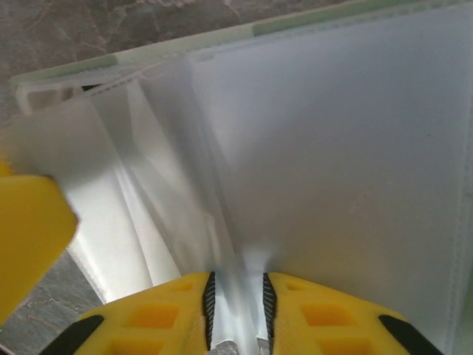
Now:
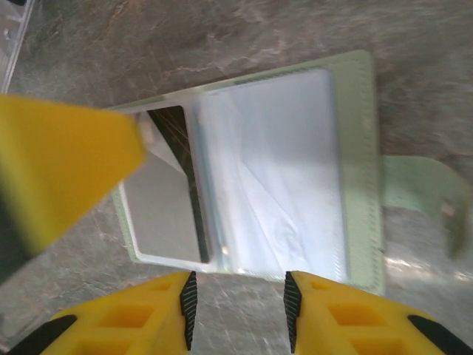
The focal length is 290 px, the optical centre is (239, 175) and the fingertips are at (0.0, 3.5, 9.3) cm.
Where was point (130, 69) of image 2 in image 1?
[56, 5]
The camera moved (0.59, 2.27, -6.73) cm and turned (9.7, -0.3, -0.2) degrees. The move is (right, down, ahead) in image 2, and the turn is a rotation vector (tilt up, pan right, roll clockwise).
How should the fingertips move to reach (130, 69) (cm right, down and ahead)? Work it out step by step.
Match in image 1: (56, 5)
Lens distortion: small
With the camera's turn undone = (56, 5) rotated by (-9.7, 0.3, 0.2) degrees = (73, 65)
Shift in x = 73 - 130 = -57 px
Pixels from centre = 73 - 239 = -166 px
Depth = (focal length * move right - pixels from centre * move ahead) / shift = (290 * 0.59 - (-166) * (-6.73)) / (-57) = (171.1 - 1117.18) / (-57) = -946.08 / (-57) = 16.6 cm
Right of the camera = (x - centre x) * depth / focal length = (130 - 239) * 16.6 / 290 = -6.2 cm
Down from the camera = (y - centre y) * depth / focal length = (69 - 175) * 16.6 / 290 = -6.1 cm
From the fingertips = (right, down, depth) - fingertips = (-6.2, -6.1, 16.6) - (0.0, 3.5, 9.3) = (-6.2, -9.6, 7.3) cm
Between the fingers? no
